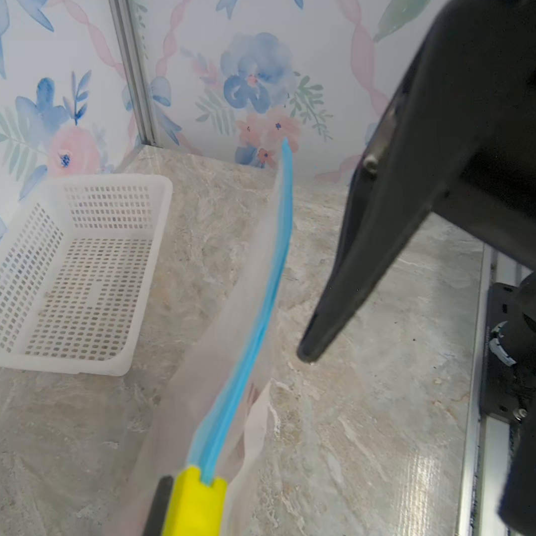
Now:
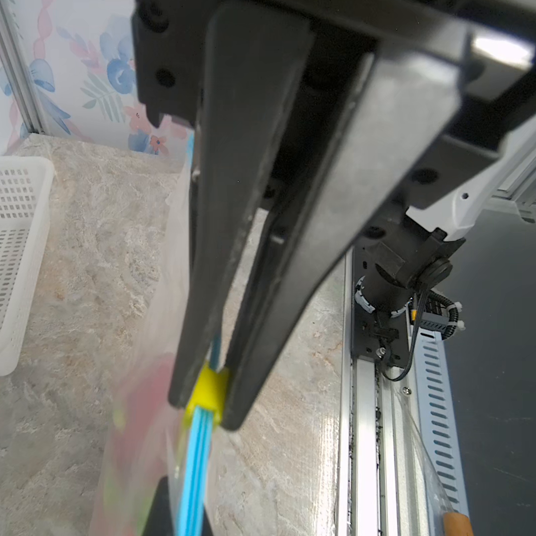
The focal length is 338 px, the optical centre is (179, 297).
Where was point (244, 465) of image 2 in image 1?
[346, 507]
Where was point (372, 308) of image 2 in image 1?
[512, 361]
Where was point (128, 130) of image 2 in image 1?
[237, 143]
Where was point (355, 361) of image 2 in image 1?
[485, 418]
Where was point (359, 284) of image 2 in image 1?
[497, 331]
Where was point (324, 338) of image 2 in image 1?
[447, 387]
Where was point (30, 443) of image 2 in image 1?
[139, 441]
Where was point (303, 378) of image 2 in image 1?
[418, 427]
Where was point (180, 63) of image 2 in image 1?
moved
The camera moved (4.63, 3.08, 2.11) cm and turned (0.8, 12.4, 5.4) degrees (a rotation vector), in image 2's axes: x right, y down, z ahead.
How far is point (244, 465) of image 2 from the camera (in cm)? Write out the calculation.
Match in image 1: (346, 507)
Lens distortion: small, but non-square pixels can throw off triangulation
Depth by eye ≈ 38.2 cm
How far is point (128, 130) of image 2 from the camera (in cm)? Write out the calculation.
Match in image 1: (237, 143)
Lens distortion: small, but non-square pixels can throw off triangulation
Depth by eye ≈ 75.8 cm
